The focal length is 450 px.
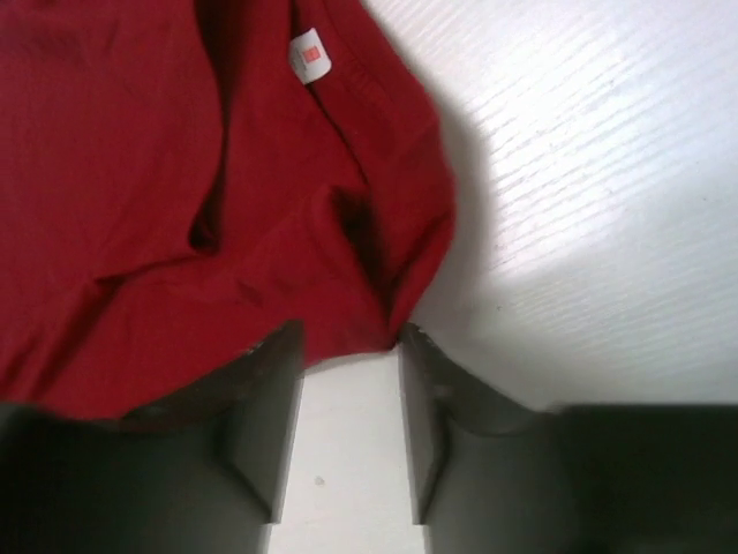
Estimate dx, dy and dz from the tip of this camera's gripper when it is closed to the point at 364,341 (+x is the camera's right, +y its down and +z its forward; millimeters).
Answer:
(5, 7, 35)

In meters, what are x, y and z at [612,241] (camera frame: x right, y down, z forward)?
(0.079, -0.014, 0.145)

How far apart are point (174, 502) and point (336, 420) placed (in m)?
0.162

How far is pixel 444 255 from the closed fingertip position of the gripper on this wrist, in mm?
44

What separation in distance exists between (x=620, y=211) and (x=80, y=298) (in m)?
0.318

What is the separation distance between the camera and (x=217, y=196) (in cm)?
22.0

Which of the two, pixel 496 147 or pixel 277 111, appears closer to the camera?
pixel 496 147

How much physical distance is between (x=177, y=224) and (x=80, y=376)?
7.02 inches

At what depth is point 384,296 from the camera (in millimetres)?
173

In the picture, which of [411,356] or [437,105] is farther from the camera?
[437,105]

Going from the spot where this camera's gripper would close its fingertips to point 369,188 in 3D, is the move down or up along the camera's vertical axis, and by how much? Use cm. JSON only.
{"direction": "up", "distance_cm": 5.3}

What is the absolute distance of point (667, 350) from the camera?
0.455 feet

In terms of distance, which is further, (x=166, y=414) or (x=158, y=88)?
(x=158, y=88)

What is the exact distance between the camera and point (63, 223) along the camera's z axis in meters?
0.313

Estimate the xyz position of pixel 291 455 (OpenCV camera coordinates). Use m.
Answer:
(-0.041, 0.089, 0.235)

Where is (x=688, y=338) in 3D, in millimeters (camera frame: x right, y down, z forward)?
(97, 17, 135)

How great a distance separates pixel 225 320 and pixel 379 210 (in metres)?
0.114

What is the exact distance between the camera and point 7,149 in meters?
0.334

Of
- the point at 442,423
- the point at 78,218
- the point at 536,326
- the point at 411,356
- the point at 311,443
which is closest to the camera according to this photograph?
the point at 442,423

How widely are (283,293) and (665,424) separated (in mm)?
178

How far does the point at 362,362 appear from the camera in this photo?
0.203 metres

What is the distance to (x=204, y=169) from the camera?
0.221 m

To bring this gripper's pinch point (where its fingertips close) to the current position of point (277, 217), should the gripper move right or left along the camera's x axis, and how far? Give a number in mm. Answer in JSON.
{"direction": "left", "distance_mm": 35}

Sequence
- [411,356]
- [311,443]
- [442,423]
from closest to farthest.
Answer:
[442,423]
[411,356]
[311,443]

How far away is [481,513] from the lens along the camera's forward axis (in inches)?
2.24

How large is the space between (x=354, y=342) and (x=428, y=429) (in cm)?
10.8

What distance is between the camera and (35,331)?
0.347m
